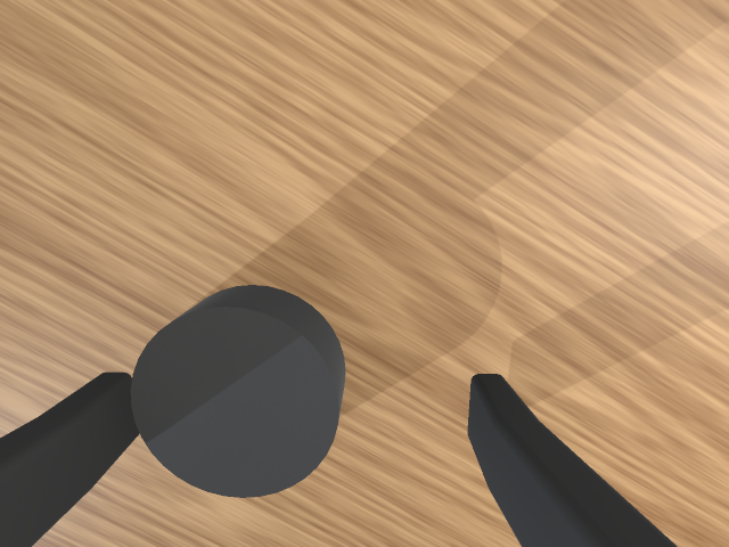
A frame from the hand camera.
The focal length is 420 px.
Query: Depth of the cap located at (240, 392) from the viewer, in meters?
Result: 0.105m
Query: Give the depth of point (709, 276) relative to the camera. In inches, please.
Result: 4.6in
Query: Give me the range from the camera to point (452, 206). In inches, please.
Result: 4.5in
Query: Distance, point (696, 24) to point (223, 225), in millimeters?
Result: 131mm
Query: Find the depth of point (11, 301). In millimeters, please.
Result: 125mm
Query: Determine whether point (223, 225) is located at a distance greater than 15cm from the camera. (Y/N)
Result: N
